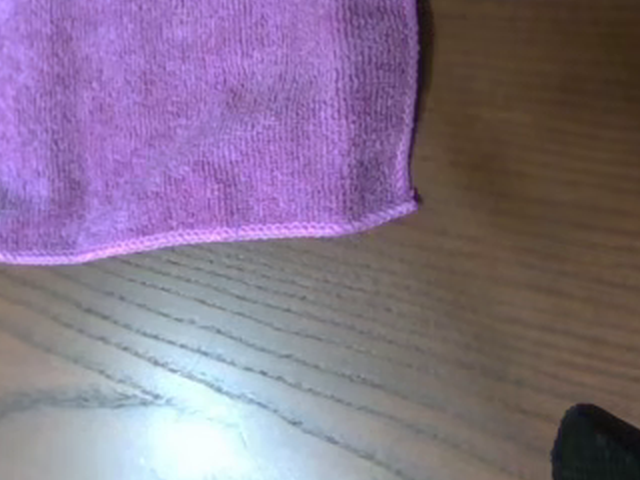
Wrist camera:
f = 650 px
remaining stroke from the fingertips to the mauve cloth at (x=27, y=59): 0.177 m
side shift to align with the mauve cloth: 0.081 m left
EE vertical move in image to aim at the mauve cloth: up
